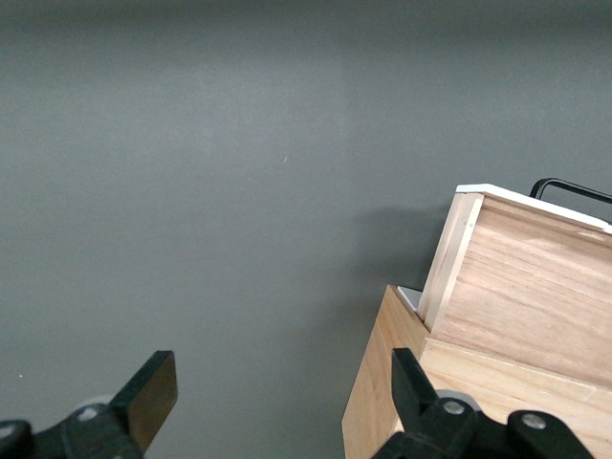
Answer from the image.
How far laterally do the gripper fingers have to travel to be aligned with the box @ [497, 383]? Round it. Answer: right 21 centimetres
Tell me how much farther the gripper must advance to line up with the box @ [497, 383]. Round it. Answer: about 22 centimetres
